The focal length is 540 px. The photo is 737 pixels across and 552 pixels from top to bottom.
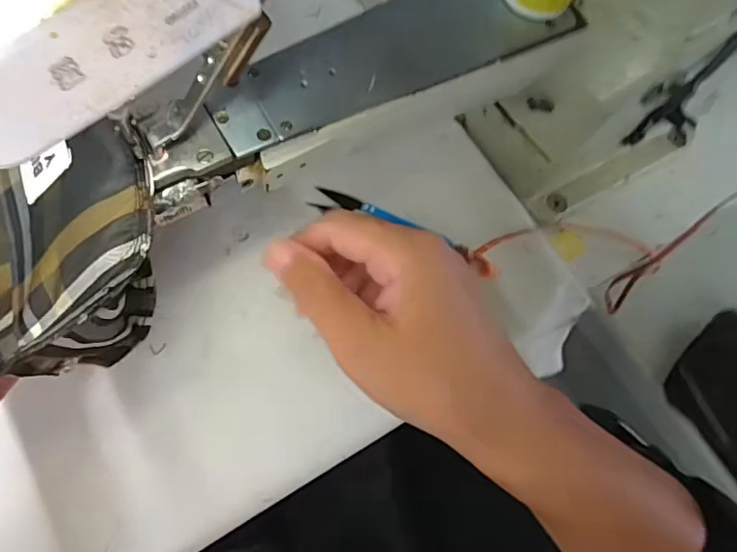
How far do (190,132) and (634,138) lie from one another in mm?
322

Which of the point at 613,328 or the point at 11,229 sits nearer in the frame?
the point at 11,229

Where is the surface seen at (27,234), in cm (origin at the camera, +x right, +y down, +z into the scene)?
(-16.1, -1.9, 23.8)

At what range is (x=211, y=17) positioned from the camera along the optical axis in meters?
0.121

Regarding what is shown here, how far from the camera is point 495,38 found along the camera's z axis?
0.272 m

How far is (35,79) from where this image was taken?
10.2 centimetres

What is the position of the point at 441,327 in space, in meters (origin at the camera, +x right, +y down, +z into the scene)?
(0.029, 0.020, 0.230)

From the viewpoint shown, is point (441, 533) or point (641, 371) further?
point (641, 371)

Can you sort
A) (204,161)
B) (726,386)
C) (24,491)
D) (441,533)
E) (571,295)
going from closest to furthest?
(204,161) → (24,491) → (571,295) → (441,533) → (726,386)

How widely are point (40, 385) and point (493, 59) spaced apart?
1.033 ft

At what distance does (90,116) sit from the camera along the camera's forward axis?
11.3 centimetres

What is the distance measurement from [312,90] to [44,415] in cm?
24.6

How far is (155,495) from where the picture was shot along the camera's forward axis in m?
0.304

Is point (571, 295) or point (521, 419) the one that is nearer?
point (521, 419)

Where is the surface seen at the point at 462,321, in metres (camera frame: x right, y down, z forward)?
(0.038, 0.018, 0.231)

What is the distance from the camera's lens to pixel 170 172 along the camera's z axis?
220 millimetres

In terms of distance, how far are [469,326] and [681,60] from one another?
19.1 cm

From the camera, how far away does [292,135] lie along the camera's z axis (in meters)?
0.238

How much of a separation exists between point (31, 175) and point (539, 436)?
0.258m

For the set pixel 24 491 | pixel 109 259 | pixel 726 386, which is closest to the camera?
pixel 109 259

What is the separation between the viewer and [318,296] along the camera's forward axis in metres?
0.241

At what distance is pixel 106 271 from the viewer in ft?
0.650

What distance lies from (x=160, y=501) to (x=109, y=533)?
3.1cm
